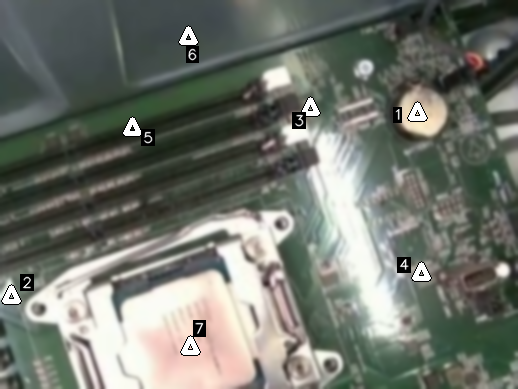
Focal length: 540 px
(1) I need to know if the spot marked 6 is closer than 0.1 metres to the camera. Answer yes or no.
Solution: No
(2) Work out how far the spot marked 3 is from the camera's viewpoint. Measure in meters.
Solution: Roughly 0.213 metres
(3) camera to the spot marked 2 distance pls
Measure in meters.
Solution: Roughly 0.184 metres
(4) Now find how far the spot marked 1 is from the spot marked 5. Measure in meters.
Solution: Roughly 0.109 metres
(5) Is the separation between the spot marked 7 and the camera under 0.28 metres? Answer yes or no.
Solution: Yes
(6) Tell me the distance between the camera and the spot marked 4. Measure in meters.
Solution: Roughly 0.215 metres
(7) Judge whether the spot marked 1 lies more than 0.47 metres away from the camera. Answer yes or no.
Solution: No
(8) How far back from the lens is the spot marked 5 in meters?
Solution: Roughly 0.197 metres
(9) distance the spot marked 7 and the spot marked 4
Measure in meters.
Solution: Roughly 0.093 metres
